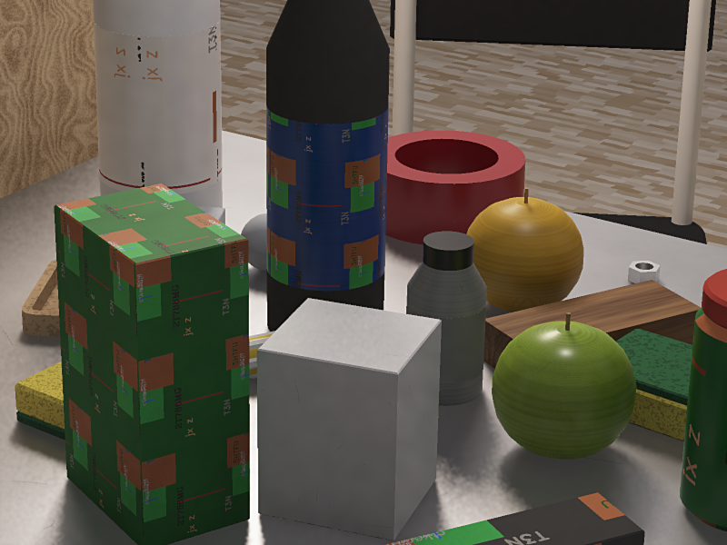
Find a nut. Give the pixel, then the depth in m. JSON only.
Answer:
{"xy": [643, 272], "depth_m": 1.363}

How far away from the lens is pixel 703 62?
2.598 meters

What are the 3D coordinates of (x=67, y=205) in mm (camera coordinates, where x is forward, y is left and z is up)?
(1042, 154, 35)

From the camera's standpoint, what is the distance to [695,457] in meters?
1.059

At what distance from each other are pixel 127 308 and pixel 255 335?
0.794 feet

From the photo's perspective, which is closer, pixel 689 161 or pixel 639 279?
pixel 639 279

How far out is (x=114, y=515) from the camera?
3.480 ft

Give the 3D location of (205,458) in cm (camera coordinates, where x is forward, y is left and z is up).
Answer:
(103.7, 8.2, -9.6)

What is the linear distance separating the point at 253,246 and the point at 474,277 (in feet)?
0.750

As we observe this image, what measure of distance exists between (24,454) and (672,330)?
0.411 m

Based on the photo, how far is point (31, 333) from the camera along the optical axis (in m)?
1.278

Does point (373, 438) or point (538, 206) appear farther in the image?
point (538, 206)

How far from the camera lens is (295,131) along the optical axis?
1215 millimetres

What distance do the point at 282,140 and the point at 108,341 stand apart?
9.77 inches

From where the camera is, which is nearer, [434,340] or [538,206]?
[434,340]

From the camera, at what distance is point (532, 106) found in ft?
15.081

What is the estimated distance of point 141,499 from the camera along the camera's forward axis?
102.5 centimetres

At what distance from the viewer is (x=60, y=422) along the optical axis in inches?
45.06
